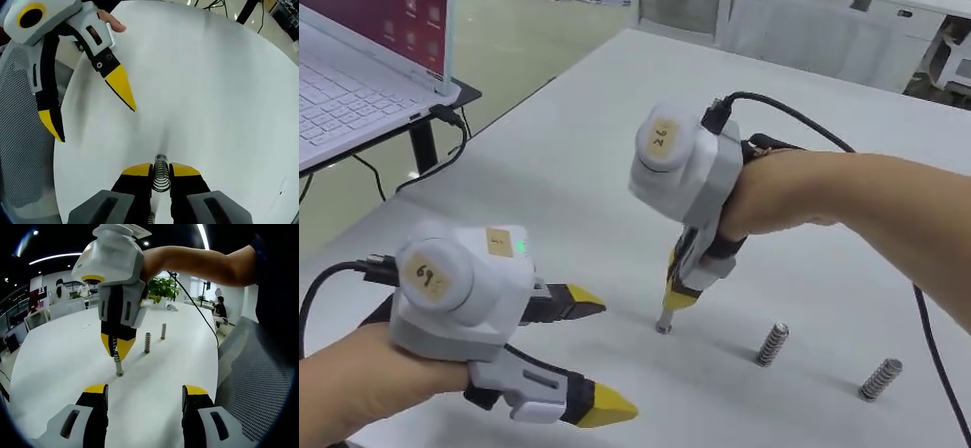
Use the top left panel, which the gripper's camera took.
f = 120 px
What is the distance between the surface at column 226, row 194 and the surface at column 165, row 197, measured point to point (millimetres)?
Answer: 111
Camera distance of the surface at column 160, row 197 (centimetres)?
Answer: 15.1
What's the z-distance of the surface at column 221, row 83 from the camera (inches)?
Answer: 7.1
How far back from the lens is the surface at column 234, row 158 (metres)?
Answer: 0.155
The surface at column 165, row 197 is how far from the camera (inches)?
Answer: 5.9
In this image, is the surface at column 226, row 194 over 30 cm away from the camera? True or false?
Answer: False.
